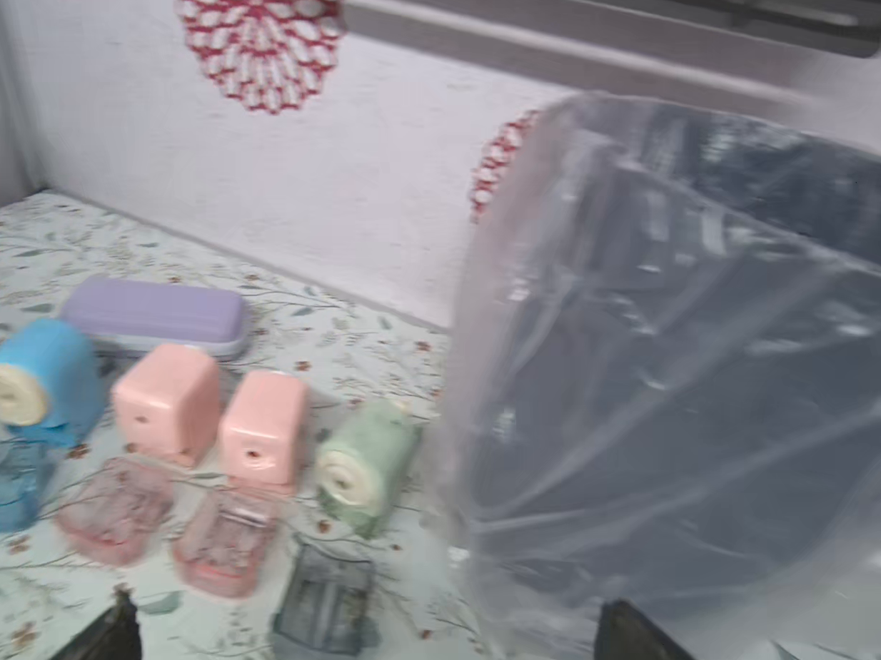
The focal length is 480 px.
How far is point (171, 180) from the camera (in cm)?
67.9
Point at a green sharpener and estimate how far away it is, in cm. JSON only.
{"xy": [365, 464], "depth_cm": 31.8}
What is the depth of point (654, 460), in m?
0.207
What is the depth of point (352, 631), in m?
0.324
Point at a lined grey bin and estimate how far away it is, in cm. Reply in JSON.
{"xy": [768, 391], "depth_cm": 16.9}
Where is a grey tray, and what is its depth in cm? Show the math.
Location: (323, 611)
Edges: (283, 596), (372, 626)
Size in the image = sqrt((372 - 283)^2 + (626 - 596)^2) = 94 px
Physical size: about 6.5 cm
Depth = focal length * physical size / size in the image = 480 * 6.5 / 94 = 33.2 cm
